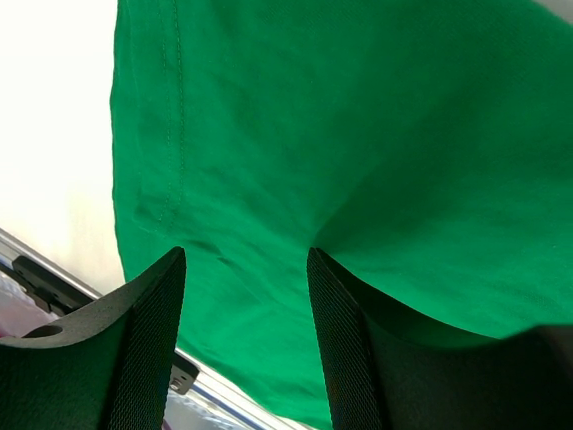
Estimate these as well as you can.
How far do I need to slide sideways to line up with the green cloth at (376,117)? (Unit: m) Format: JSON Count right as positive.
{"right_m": 0.039}
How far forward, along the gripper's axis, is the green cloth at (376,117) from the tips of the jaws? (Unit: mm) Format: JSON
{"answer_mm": 12}
